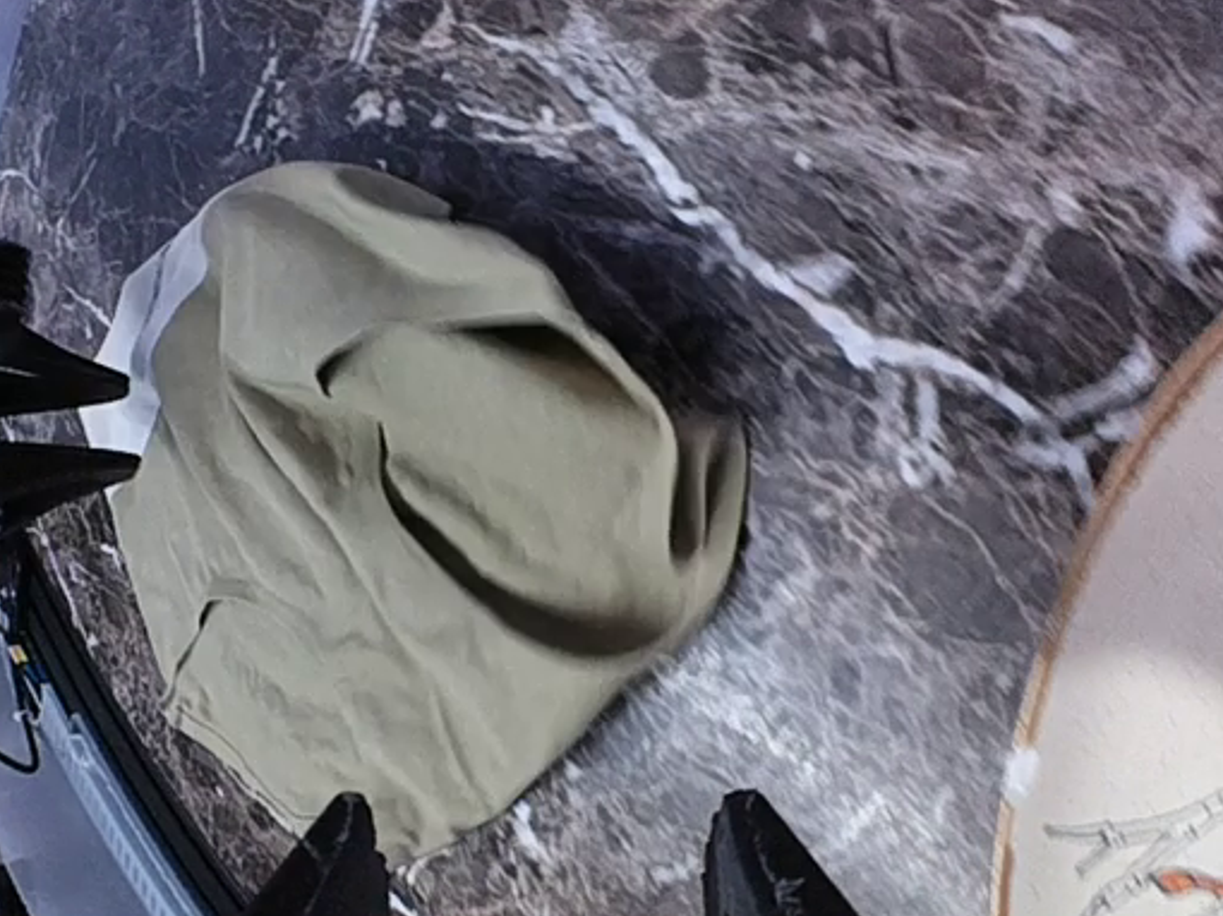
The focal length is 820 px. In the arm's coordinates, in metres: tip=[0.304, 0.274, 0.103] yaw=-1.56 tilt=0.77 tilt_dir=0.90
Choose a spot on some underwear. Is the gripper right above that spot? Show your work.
Underwear: pixel (420, 526)
Where the gripper would land: (799, 698)
Gap right in the picture ~ -0.105 m
Gap up in the picture ~ 0.034 m
Picture right, in the arm's axes = (cos(yaw), sin(yaw)) = (cos(-1.56), sin(-1.56)) = (0.011, -1.000)
Picture up, in the arm's axes = (-sin(yaw), cos(yaw)) = (1.000, 0.011)
Move = gap right * picture right + gap up * picture up = -0.105 * (0.011, -1.000) + 0.034 * (1.000, 0.011) = (0.033, 0.105) m
New position = tip + move = (0.304, 0.274) + (0.033, 0.105) = (0.337, 0.379) m
Length of the move = sqrt(0.033**2 + 0.105**2) = 0.110 m
Lined up (within 0.02 m)? 0.110 >= 0.02, so no
